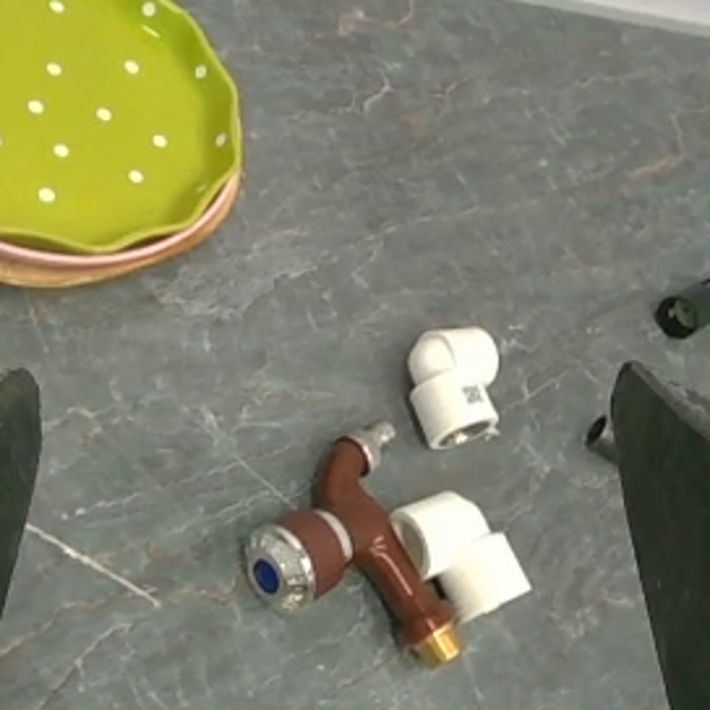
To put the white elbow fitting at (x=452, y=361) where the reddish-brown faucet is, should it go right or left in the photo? Left
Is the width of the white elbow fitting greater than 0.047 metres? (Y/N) N
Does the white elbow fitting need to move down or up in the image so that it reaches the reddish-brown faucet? Down
